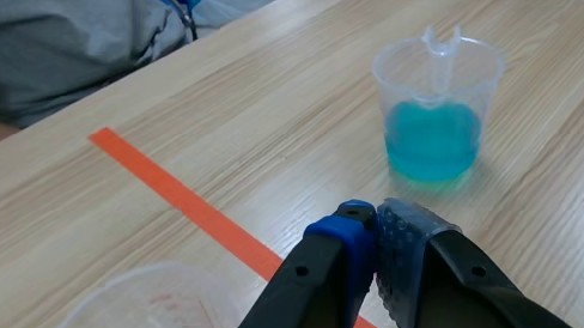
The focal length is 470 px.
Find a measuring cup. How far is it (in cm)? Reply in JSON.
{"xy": [437, 84], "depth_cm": 39.5}
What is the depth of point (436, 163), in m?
0.353
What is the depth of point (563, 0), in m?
0.586
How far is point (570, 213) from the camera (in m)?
0.352
